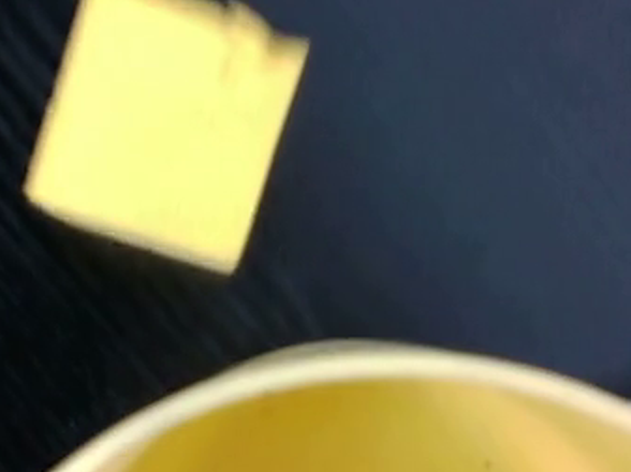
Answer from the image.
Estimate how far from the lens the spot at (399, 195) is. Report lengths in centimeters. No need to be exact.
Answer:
22 centimeters.
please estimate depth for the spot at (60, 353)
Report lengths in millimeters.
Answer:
207 millimeters.
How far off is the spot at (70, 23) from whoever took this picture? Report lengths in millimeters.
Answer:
210 millimeters.
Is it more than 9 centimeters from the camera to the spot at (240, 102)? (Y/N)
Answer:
Y.
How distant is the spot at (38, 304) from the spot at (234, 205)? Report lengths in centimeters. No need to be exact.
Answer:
4 centimeters.
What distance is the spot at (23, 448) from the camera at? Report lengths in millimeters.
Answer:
205 millimeters.
